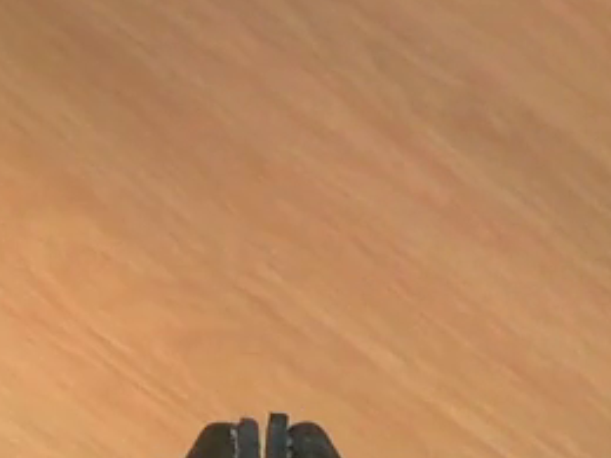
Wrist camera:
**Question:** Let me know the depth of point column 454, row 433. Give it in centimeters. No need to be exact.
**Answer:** Approximately 44 centimeters

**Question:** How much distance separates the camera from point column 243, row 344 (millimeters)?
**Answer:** Approximately 422 millimeters

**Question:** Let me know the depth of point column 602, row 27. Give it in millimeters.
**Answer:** Approximately 524 millimeters

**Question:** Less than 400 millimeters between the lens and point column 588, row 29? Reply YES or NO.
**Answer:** NO

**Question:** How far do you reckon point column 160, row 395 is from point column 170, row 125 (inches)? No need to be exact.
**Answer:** Approximately 5 inches

